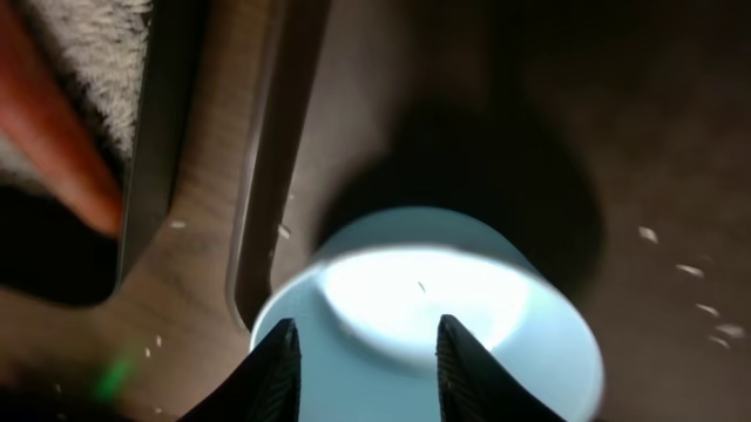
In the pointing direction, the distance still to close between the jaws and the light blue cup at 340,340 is 0.07 m.
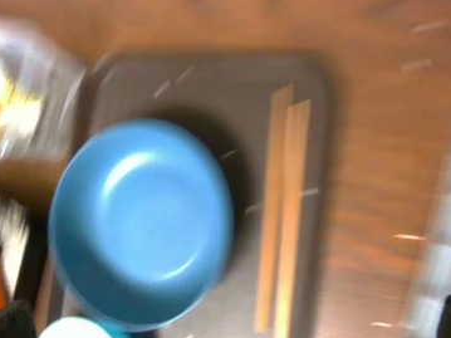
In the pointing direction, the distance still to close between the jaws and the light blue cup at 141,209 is 0.33 m.
